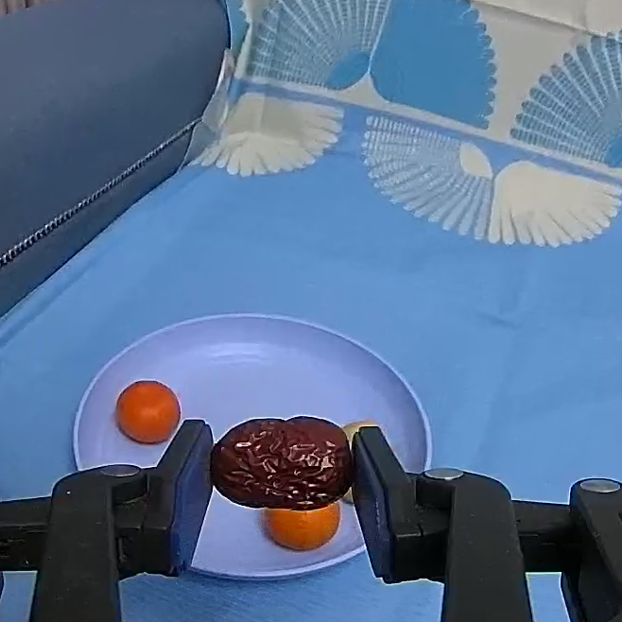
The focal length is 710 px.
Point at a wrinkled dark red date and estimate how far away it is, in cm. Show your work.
Location: (266, 462)
Edge pixels: (282, 419), (282, 508)
Apparent size = 508 − 419 = 89 px
Physical size ≈ 1.8 cm
Depth = focal length × physical size ÷ apparent size = 710 × 1.8 ÷ 89 = 14.4 cm
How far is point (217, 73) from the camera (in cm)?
74.0
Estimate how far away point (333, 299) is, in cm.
53.8
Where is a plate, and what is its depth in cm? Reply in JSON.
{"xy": [233, 369], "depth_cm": 45.2}
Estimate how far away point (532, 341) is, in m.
0.50
